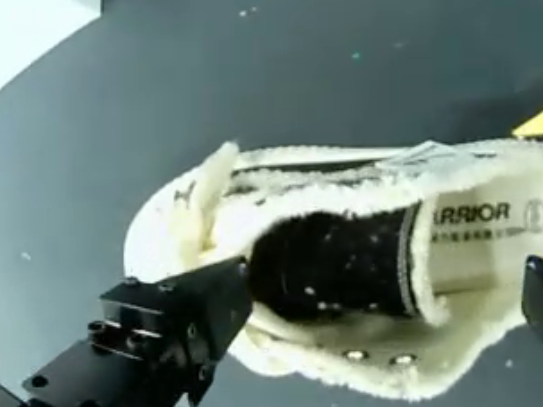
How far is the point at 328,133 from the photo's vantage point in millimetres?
207

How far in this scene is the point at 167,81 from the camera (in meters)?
0.24

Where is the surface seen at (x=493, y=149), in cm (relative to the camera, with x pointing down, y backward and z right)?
(-2.1, -14.0, 9.3)

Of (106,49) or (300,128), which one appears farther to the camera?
(106,49)

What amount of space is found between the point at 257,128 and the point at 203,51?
63 millimetres

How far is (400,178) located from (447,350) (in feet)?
0.22

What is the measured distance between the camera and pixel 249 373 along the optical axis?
0.24 m

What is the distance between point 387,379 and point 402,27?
0.18 metres

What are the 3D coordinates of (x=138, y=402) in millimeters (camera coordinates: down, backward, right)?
(37, -61, -27)

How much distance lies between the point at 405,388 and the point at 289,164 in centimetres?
13.0

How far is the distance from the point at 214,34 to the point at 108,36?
0.10 meters

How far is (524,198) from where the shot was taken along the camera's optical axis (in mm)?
149

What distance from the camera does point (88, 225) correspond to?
0.883 ft

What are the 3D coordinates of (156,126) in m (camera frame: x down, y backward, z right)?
(-0.047, -0.241, -0.078)

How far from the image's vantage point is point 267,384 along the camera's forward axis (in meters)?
0.24

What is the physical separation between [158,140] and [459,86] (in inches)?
7.45

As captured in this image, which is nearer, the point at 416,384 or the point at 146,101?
the point at 416,384

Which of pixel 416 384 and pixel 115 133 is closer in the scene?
pixel 416 384

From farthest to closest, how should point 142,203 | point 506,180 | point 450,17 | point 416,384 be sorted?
1. point 142,203
2. point 450,17
3. point 506,180
4. point 416,384

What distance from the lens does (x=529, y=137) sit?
15.8cm

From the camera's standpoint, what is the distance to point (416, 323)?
14.2 centimetres

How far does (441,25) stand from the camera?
0.593ft

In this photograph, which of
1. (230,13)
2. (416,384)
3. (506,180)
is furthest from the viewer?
(230,13)
